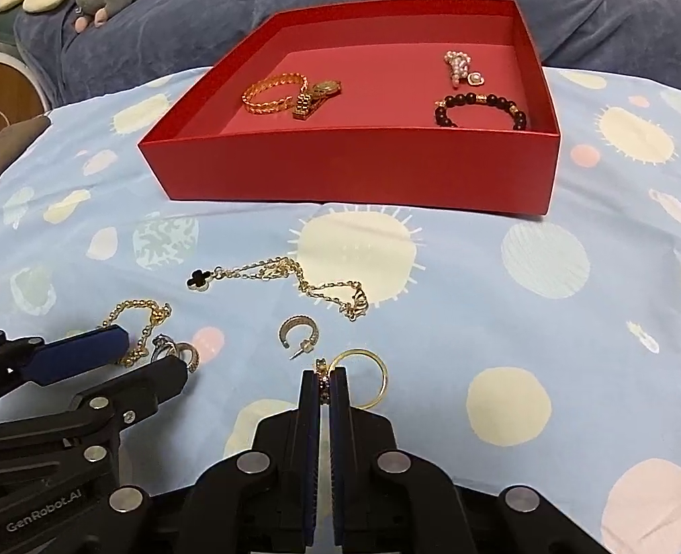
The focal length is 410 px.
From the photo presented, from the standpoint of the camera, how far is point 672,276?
0.522ft

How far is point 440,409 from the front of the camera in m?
0.15

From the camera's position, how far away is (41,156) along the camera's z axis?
1.239 feet

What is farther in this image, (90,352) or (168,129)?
(168,129)

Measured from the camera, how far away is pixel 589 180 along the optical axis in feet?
0.68

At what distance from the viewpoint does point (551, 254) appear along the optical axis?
185 mm

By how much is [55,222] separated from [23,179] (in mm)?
155

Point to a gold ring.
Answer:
[364, 378]

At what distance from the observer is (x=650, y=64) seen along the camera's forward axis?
524 mm

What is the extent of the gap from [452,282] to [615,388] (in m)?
0.09

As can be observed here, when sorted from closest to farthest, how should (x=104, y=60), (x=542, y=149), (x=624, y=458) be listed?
(x=624, y=458), (x=542, y=149), (x=104, y=60)

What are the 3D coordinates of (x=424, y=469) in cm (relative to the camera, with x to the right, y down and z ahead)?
(1.8, 4.0, 7.8)

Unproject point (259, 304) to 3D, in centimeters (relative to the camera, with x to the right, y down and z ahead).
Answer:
(-3.9, 1.3, 19.9)

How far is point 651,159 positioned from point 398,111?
0.18 metres

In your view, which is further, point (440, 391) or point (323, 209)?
point (323, 209)

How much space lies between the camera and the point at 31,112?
0.92 metres

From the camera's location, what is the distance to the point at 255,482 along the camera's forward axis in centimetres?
7.3

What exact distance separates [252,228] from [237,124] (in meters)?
0.13
